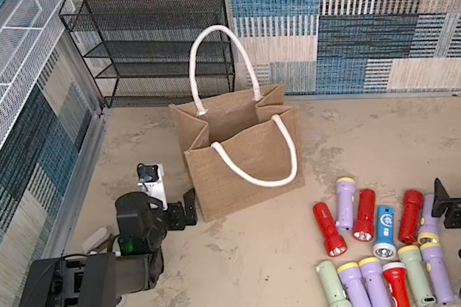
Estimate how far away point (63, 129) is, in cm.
109.6
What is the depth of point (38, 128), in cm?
98.3
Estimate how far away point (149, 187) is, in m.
0.820
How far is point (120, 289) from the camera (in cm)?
58.8
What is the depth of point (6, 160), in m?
0.871
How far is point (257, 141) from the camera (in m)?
0.881
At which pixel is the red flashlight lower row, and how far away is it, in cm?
(395, 273), 87.1 cm
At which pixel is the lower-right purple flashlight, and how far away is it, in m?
(371, 269), 0.873 m
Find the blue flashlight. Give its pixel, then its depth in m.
(385, 249), 0.912 m
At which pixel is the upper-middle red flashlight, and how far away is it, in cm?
(363, 231), 94.3 cm
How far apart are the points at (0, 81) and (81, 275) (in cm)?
47.4
